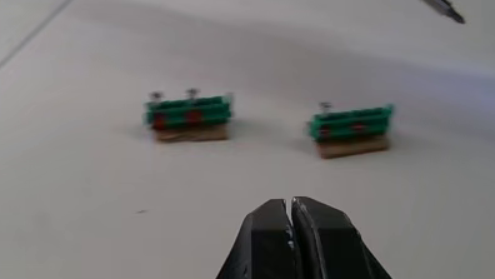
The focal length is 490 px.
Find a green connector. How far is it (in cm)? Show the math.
Location: (364, 121)
Edge pixels: (308, 129), (389, 120)
Size in pixels = √((389 − 308)² + (129 − 120)²) = 81 px
Physical size ≈ 4.6 cm
Distance from the camera = focal length × physical size / size in pixels = 490 × 4.6 / 81 = 27.8 cm
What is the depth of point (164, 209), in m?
0.24
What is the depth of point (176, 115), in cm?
27.0
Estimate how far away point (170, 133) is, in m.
0.28
